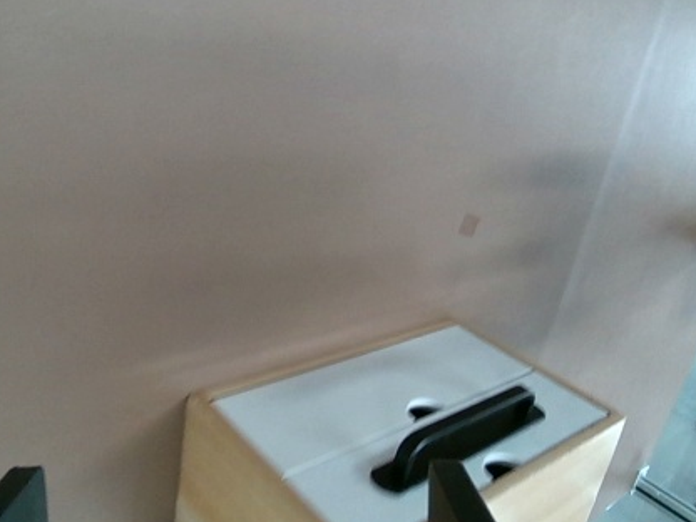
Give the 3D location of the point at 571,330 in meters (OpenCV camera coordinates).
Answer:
(0.334, 0.103, 1.021)

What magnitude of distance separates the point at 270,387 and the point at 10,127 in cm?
30.9

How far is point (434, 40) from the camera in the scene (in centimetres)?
55.7

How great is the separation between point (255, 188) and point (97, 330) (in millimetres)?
155

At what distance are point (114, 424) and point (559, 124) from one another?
1.868 feet

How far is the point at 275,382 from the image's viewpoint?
1.877 feet

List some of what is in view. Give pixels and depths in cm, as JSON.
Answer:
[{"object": "handle", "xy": [459, 434], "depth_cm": 50.8}]

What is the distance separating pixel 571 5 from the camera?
0.678 m

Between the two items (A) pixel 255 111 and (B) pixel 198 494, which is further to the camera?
(B) pixel 198 494

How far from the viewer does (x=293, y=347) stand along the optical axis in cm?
59.3

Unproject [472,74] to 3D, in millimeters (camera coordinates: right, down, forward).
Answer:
(115, -175, 612)

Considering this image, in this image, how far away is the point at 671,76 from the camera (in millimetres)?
905

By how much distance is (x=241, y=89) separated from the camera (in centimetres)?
44.4

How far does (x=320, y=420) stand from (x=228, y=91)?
0.271m

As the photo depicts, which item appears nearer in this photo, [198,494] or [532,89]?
[198,494]

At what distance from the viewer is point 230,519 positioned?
1.652ft

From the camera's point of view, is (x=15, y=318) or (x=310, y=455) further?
(x=310, y=455)

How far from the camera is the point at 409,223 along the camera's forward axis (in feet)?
2.087
